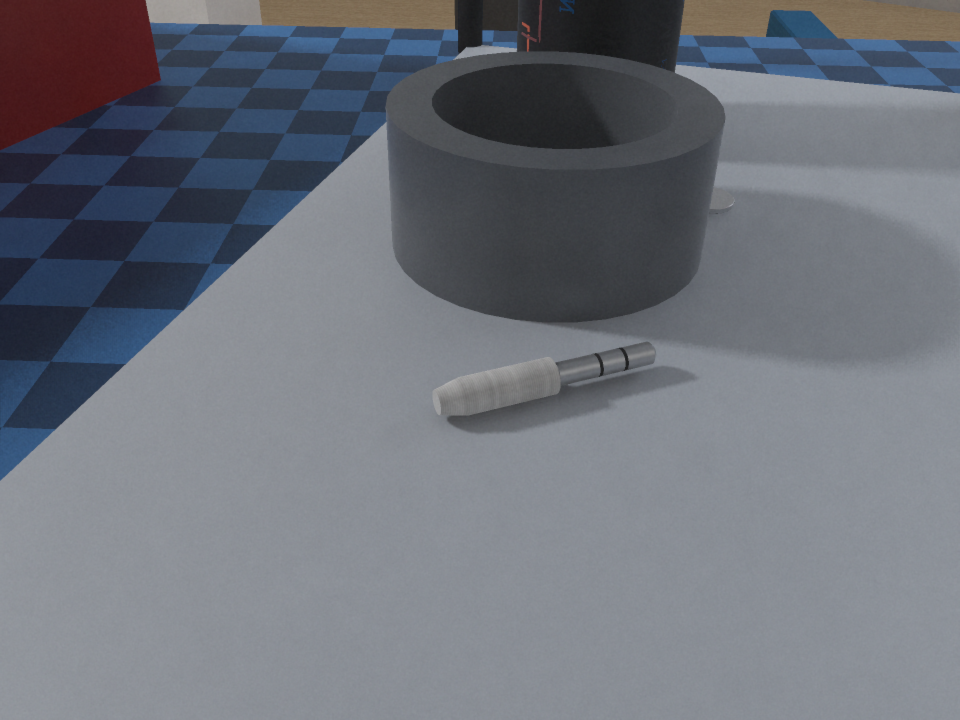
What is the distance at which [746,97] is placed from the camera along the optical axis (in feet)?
1.406

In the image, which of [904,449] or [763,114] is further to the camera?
[763,114]

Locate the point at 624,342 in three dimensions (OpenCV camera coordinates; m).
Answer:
(0.041, -0.005, 0.259)

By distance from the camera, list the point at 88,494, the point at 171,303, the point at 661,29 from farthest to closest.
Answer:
1. the point at 661,29
2. the point at 171,303
3. the point at 88,494

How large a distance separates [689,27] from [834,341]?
9.658 ft

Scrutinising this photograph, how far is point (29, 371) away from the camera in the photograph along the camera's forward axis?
0.882 feet

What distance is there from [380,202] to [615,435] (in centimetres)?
14.8

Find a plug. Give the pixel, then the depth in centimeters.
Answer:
(533,379), 23.0 centimeters

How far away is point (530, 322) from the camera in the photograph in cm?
26.6

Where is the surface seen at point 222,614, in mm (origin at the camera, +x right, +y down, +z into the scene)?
(-51, 50, 179)

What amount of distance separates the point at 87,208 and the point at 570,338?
21.2 centimetres

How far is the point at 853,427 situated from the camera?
22.9cm

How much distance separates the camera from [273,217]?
0.353 metres

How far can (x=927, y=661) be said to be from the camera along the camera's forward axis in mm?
172

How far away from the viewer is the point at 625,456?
8.60 inches

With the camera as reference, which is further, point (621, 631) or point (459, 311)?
point (459, 311)

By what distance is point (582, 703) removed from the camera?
0.164 metres

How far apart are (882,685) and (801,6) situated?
344.0 cm
